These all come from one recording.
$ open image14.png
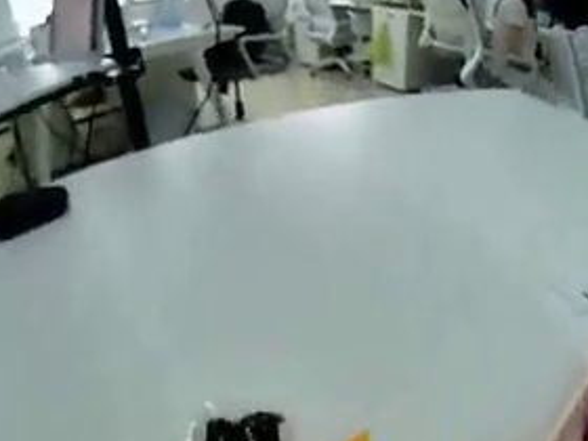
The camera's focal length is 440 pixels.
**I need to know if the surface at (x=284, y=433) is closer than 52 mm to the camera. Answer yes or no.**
No.

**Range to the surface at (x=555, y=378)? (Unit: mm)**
238

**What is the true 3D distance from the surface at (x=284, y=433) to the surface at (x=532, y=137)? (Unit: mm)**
664

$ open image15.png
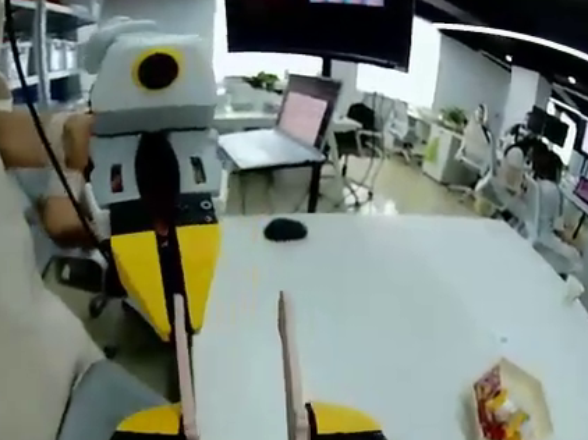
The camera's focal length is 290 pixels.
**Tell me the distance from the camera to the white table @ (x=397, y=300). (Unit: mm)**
541

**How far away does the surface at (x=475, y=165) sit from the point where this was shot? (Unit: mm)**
2949

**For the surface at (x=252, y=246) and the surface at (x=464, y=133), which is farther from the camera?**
surface at (x=464, y=133)

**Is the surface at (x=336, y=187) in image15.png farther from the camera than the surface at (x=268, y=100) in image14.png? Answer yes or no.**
No.

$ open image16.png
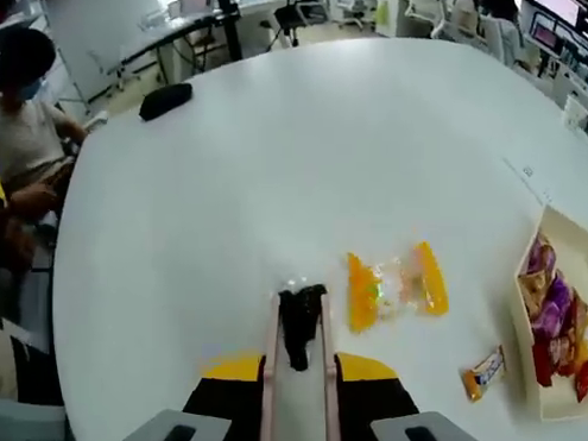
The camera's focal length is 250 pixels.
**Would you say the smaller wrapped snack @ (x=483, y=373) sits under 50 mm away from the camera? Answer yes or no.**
No.

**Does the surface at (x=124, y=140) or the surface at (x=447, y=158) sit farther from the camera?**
surface at (x=124, y=140)

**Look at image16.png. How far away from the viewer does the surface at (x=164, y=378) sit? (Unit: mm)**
140

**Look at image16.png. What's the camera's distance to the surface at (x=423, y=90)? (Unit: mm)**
321

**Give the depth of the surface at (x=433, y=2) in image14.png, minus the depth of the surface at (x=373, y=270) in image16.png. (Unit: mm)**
2784

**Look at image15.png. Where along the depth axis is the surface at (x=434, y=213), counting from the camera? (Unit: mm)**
2783

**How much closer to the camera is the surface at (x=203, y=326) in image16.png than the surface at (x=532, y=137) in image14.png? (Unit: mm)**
467

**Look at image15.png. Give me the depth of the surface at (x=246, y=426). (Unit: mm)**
296

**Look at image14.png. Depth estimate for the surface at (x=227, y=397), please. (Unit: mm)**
233

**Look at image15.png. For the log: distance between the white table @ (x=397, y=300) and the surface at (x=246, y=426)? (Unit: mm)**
372

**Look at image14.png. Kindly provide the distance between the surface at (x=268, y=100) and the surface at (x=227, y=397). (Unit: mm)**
3381

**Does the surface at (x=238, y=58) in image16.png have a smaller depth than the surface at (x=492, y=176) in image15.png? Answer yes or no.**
Yes.

